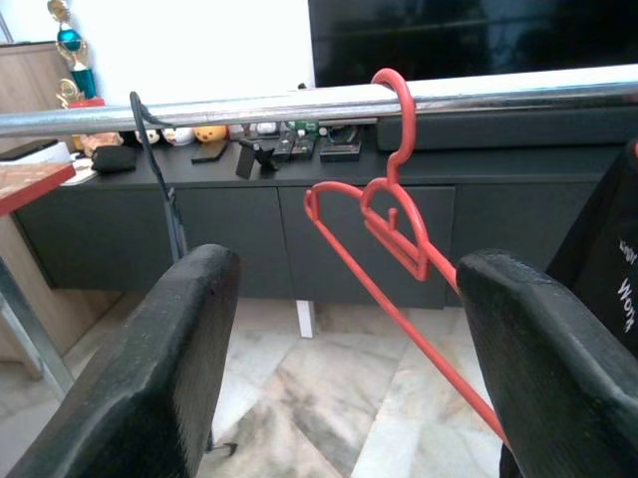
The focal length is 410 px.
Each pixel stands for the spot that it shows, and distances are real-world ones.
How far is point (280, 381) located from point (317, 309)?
298mm

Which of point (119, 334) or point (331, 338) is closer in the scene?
point (119, 334)

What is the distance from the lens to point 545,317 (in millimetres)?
68

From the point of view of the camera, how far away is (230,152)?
108.9cm

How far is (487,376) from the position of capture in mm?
93

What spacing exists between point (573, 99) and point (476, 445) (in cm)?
85.3

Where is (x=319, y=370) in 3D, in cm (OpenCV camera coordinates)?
(-0.4, 36.8, 109.3)

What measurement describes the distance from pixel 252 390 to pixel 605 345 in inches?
42.92

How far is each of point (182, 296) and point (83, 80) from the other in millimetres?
1449

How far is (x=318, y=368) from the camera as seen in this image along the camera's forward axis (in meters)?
1.101

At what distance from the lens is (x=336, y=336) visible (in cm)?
120.2

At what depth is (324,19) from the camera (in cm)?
94.4

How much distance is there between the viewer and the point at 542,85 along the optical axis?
0.251 m

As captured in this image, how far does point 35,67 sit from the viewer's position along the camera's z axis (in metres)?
1.170

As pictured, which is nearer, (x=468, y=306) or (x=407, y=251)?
(x=468, y=306)

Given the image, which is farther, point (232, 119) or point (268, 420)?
point (268, 420)

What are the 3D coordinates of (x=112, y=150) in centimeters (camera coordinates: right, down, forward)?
(-56.1, -22.8, 107.9)

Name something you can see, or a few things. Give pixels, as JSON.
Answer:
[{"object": "red hanger", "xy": [394, 228]}]
